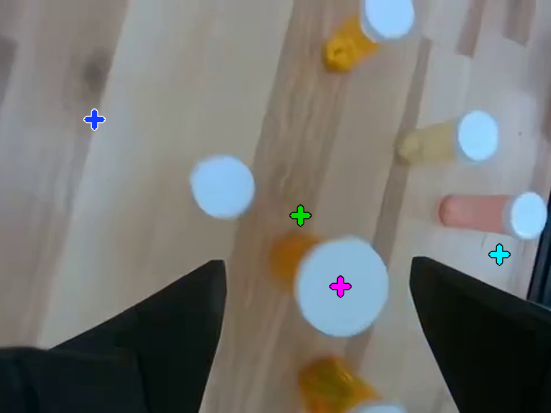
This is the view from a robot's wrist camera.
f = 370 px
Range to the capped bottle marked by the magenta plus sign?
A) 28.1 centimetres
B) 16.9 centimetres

B

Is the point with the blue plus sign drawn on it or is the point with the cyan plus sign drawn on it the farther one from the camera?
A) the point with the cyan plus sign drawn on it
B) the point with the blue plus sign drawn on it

A

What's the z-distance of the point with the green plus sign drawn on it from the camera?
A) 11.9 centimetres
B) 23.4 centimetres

B

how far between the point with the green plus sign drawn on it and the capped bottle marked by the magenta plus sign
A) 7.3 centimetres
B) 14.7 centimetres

A

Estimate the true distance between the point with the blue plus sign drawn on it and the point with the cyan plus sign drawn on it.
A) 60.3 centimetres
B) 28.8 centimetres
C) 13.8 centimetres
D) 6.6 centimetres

B

